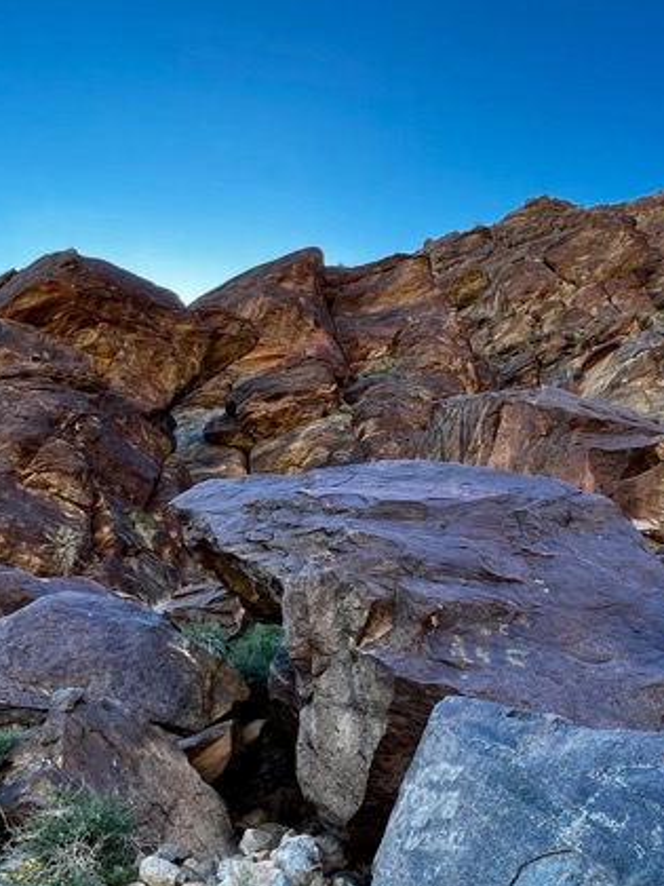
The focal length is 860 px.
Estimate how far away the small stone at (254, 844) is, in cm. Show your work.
Edge pixels: (239, 843), (273, 843)
Real size ≈ 28.5 cm
Size in the image = 273 - 239 = 34 px
Distance from the camera = focal length * real size / size in the image = 860 * 28.5 / 34 = 720.9 cm
